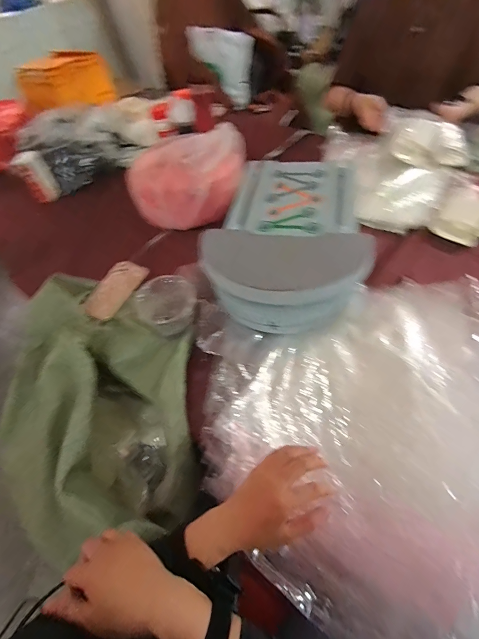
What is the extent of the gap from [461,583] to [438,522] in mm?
60

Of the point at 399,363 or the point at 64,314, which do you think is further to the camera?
the point at 64,314

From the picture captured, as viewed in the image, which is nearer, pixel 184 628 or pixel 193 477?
pixel 184 628

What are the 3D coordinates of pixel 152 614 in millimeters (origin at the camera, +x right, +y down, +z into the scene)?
(-83, 282, 295)

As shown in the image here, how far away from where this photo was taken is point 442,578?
362 millimetres

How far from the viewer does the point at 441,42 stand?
86.2 cm

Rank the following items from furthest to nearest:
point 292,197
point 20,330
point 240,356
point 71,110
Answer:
point 20,330 → point 71,110 → point 292,197 → point 240,356

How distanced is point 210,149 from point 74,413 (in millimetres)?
623

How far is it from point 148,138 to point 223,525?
113.5 cm

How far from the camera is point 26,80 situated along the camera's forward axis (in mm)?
1019

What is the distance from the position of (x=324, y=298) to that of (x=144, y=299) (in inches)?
13.63

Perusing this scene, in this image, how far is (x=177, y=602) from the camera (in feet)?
0.98

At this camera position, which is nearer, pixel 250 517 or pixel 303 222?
pixel 250 517

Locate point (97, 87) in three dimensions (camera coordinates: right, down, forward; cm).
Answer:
(-50.0, -81.6, 108.0)

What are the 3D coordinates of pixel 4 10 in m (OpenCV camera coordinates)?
(-0.996, -1.307, 1.300)

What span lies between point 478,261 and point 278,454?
606 millimetres

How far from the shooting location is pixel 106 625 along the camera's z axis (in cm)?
29.3

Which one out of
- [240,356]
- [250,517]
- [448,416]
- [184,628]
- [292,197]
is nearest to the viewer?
[184,628]

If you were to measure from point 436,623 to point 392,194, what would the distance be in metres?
0.77

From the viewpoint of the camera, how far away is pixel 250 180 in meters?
0.80

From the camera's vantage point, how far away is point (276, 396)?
1.622 ft

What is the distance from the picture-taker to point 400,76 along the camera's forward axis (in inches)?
37.50

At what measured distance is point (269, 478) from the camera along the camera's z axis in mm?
371
